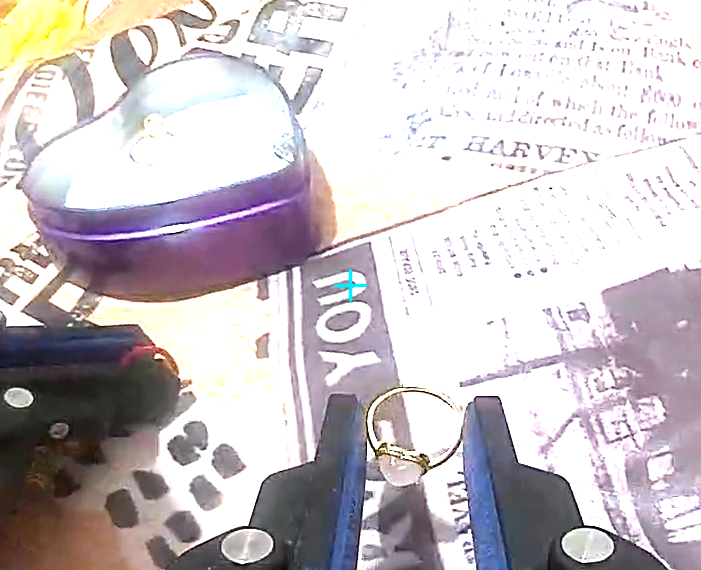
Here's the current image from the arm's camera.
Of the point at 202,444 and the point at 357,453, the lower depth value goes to the point at 357,453.
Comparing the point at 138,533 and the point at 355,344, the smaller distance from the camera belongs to the point at 138,533.
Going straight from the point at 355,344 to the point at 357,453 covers 7.7 centimeters.
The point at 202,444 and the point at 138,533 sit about 3.0 centimeters from each other.
